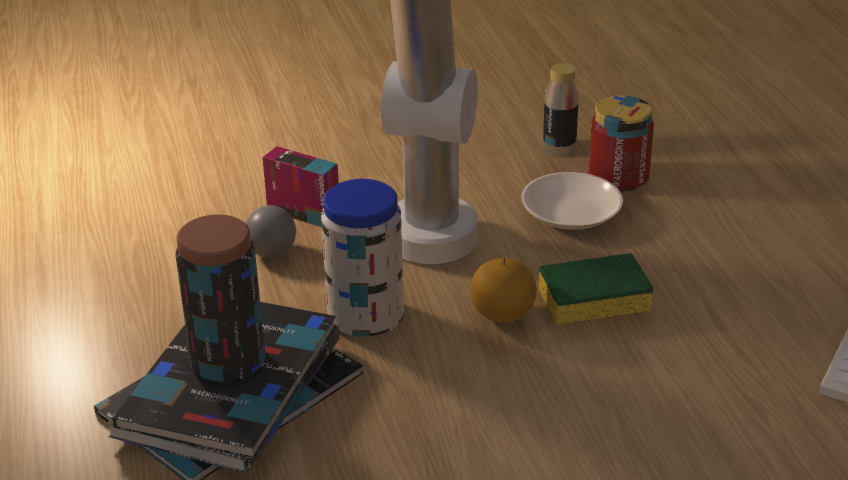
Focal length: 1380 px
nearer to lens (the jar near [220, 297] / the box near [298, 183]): jar
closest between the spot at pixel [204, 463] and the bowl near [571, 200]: spot at pixel [204, 463]
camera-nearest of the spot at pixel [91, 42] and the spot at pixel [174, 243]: spot at pixel [174, 243]
